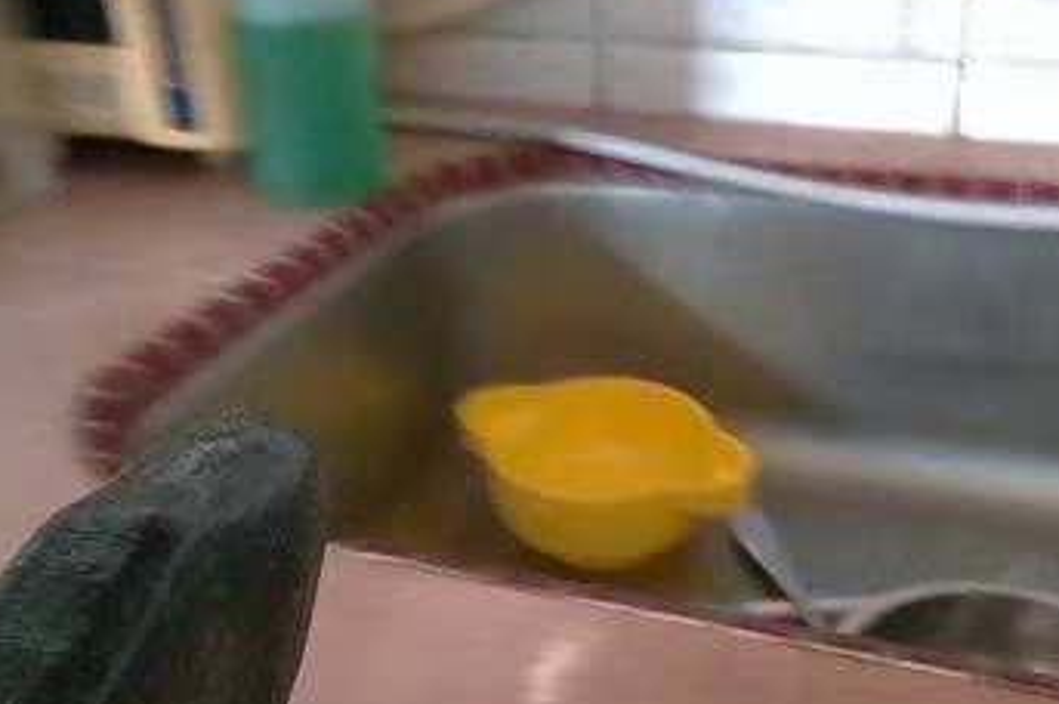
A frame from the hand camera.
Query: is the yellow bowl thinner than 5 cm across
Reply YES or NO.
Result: NO.
